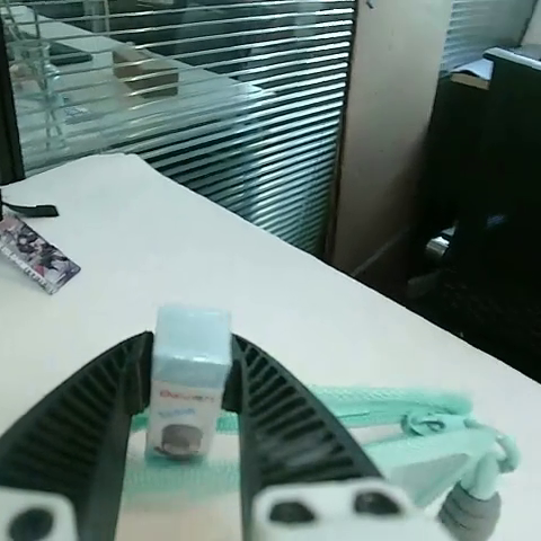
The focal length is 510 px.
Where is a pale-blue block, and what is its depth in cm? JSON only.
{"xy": [191, 330], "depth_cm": 13.2}
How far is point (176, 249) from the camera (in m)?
0.576
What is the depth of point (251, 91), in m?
0.978
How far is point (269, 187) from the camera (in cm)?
114.5
